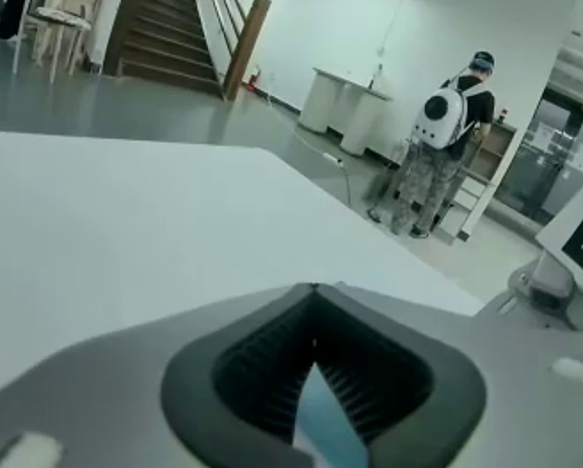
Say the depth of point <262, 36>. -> 373 centimetres
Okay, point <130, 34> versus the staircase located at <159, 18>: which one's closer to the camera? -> point <130, 34>
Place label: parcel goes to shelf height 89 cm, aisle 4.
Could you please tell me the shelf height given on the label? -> The shelf height on the label is 89 cm.
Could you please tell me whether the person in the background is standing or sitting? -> The person is standing.
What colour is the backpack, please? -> White with black parts
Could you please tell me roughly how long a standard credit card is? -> A standard credit card is about 8.6 cm long.
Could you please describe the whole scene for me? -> This is a tilted view of an indoor room, with a large pale flat surface in front and part of a grey and black gripper at the bottom. In the background, a person wearing a backpack stands facing away near some shelves. There is also a staircase and a narrow table by the wall.
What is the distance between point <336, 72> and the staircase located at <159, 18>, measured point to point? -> 250 centimetres
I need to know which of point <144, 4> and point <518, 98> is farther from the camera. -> point <144, 4>
